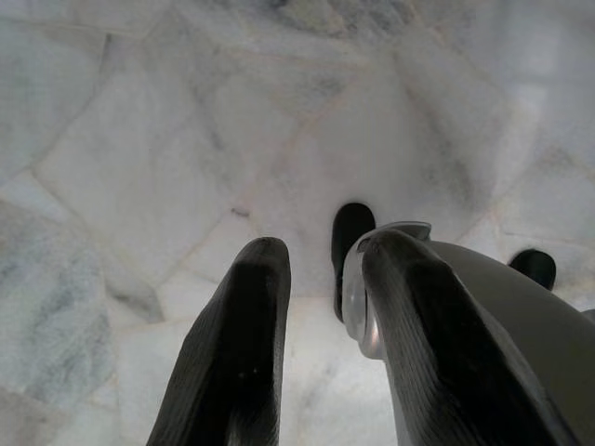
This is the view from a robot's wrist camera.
distance camera to the spot at pixel 234,45 - 64.6 centimeters.
direct distance the spot at pixel 234,45–the spot at pixel 274,205 - 28.2 centimeters.
distance camera to the spot at pixel 509,225 - 62.1 centimeters.
3D distance between the spot at pixel 509,225 and the spot at pixel 144,16 - 71.2 centimeters.
range to the spot at pixel 274,205 - 64.7 centimeters.
the spot at pixel 442,197 depth (from camera) - 62.8 centimeters.
